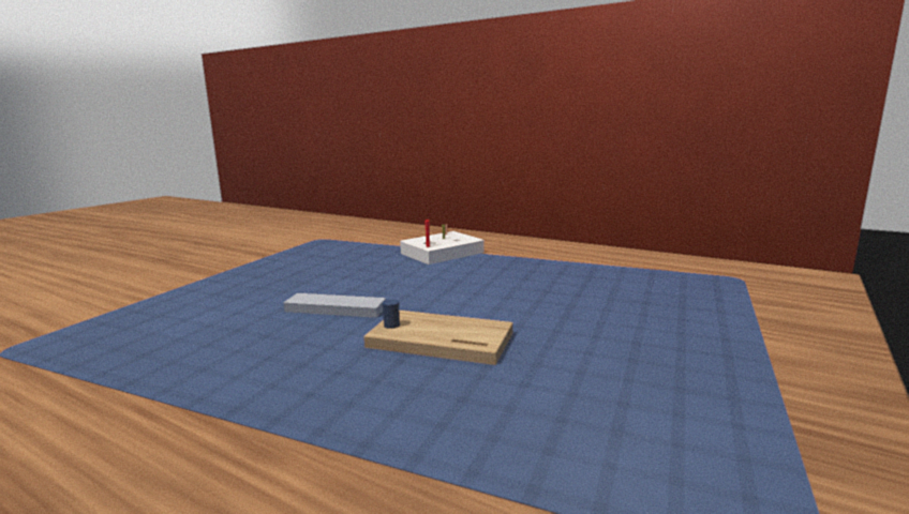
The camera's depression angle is 15°.
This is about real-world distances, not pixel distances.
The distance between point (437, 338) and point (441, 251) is 0.245 meters.
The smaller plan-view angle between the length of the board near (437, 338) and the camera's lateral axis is 18°.
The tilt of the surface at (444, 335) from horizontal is 0°.
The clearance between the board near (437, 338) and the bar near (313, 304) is 0.019 meters.
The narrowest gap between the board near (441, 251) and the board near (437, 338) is 0.173 meters.
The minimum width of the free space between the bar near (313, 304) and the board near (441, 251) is 0.144 meters.
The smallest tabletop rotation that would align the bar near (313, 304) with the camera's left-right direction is 12°.
